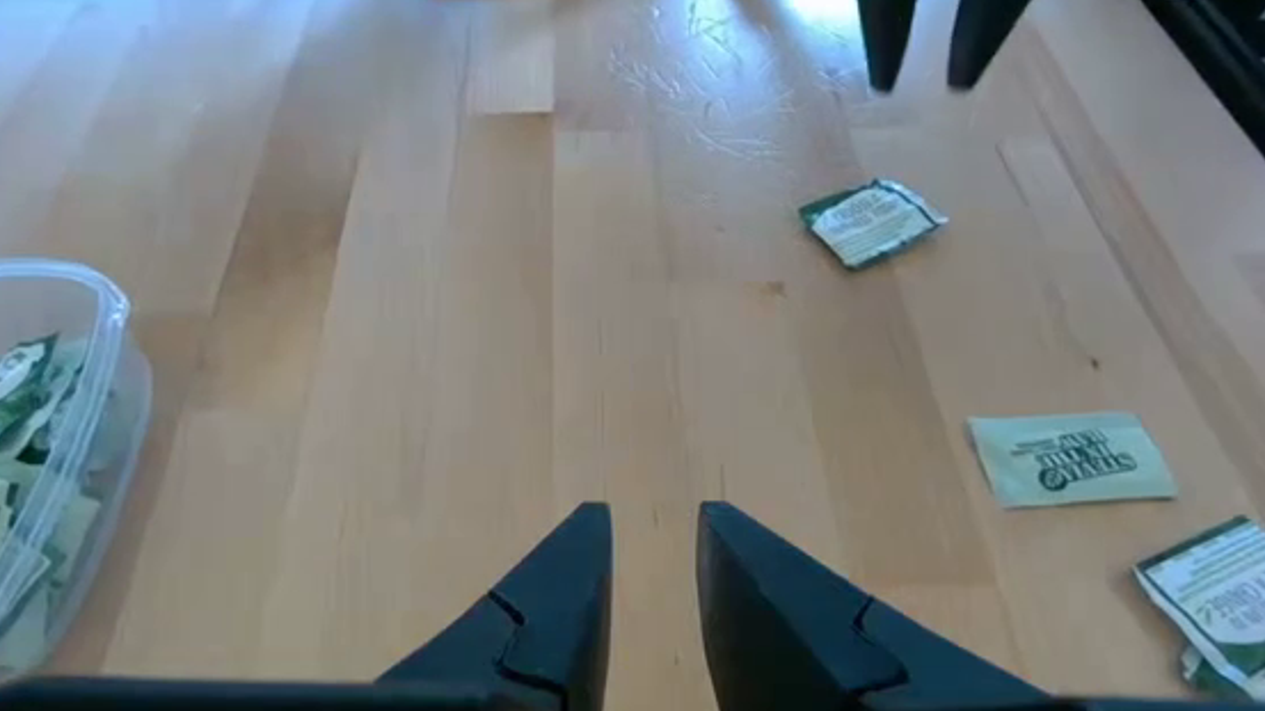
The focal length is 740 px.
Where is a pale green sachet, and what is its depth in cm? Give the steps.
Location: (1062, 458)
Endpoints: (984, 464), (1160, 454)
Apparent size = sqrt((1160 - 984)^2 + (464 - 454)^2) = 176 px
Real size: about 6.1 cm
Distance from the camera = focal length * real size / apparent size = 740 * 6.1 / 176 = 25.6 cm
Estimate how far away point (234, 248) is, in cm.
32.0
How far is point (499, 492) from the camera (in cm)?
25.4
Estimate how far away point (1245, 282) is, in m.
0.296
